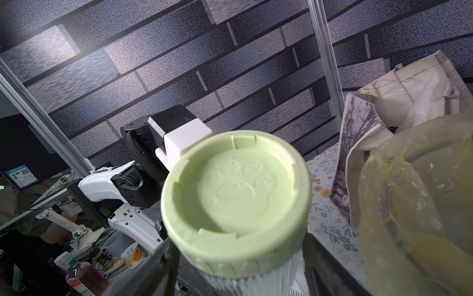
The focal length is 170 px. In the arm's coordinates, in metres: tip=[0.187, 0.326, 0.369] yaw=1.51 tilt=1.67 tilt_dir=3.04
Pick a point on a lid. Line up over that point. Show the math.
Lid: pixel (235, 195)
Spot straight below the gripper: (239, 243)
Error right in the image ~ 0.011 m, after correcting for the viewing angle (in raw pixels, the point is left of the landing spot)
Error up in the image ~ -0.002 m
Image right, in the arm's axes = (cos(yaw), sin(yaw)) = (cos(1.51), sin(1.51)) = (0.061, 0.998)
Image up, in the arm's axes = (-sin(yaw), cos(yaw)) = (-0.998, 0.061)
Move = error right * image right + error up * image up = 0.011 * (0.061, 0.998) + (-0.002) * (-0.998, 0.061) = (0.003, 0.011) m
New position = tip + move = (0.187, 0.326) + (0.003, 0.011) = (0.190, 0.337) m
Length of the move = sqrt(0.003**2 + 0.011**2) = 0.011 m
Lined up before moving (within 0.02 m)? 0.011 < 0.02, so yes
